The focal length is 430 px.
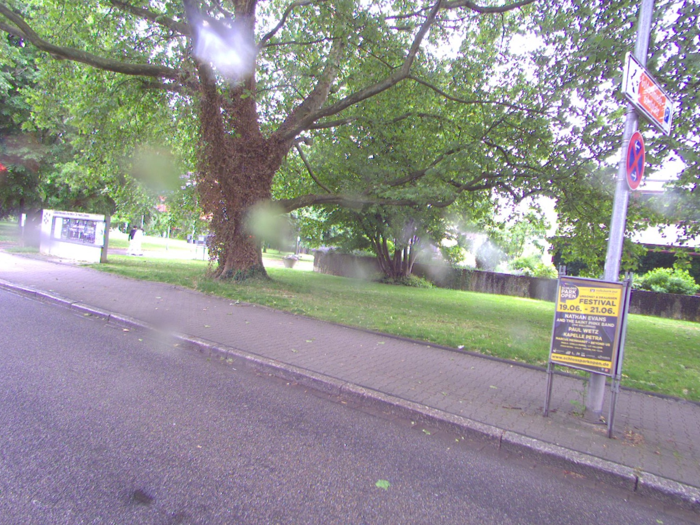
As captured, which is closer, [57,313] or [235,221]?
[57,313]

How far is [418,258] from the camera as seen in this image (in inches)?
1116

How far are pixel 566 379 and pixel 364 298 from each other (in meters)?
8.50

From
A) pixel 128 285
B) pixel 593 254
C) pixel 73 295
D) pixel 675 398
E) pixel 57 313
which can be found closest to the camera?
pixel 675 398

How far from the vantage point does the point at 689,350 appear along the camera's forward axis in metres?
9.90

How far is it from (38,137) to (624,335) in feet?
129

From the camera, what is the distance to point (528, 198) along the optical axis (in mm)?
15806

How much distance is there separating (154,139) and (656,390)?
2103cm

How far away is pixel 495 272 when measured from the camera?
2582 cm

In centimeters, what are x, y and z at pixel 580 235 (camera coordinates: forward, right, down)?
(1797, 991, -110)

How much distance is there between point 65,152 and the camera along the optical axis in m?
28.6

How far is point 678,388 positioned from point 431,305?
8.88 meters

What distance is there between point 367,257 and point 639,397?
2355 cm

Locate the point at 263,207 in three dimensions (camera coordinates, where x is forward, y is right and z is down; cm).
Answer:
(1372, -268, -164)

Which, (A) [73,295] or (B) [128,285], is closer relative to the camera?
(A) [73,295]

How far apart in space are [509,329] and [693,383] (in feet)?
14.0

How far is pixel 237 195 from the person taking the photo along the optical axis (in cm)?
1293

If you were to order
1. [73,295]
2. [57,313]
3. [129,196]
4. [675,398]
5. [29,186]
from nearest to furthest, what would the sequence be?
[675,398] → [57,313] → [73,295] → [129,196] → [29,186]

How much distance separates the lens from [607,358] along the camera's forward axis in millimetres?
4213

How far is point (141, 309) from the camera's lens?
29.4 feet

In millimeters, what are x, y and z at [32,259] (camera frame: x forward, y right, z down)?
(17532, -12239, -102)

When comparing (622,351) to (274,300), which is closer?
(622,351)

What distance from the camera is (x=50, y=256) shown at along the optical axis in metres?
18.8
